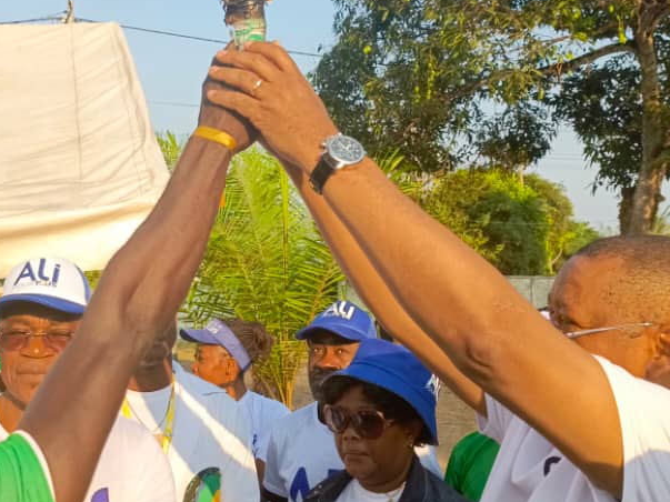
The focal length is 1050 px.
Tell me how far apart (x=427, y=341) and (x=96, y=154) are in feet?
8.64

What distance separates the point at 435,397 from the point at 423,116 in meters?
10.4

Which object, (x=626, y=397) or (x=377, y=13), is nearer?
(x=626, y=397)

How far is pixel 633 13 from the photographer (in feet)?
39.1

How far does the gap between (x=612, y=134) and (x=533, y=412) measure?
13.0 metres

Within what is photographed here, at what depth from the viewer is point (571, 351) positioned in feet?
5.47

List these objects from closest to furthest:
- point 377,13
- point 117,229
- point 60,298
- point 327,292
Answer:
1. point 60,298
2. point 117,229
3. point 327,292
4. point 377,13

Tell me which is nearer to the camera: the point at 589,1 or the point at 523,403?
the point at 523,403

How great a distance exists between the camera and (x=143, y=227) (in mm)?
1887

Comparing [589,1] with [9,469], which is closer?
[9,469]

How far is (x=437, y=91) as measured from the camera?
517 inches

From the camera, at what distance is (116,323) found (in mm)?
1690

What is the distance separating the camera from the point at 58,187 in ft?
14.6

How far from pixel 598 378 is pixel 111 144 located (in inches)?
139

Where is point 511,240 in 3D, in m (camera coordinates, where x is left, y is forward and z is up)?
(-4.23, 25.61, 0.25)

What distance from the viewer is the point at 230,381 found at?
615 centimetres

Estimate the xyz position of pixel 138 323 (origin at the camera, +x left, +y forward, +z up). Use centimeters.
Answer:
(33, 172, -12)

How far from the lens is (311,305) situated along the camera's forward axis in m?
10.5

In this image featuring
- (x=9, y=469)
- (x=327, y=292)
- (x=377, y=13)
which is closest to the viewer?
(x=9, y=469)

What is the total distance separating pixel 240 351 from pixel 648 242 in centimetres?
433

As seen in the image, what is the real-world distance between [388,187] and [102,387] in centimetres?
56

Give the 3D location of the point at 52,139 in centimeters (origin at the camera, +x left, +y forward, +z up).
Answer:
(132, 482, 52)

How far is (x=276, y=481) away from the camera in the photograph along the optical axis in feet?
14.9
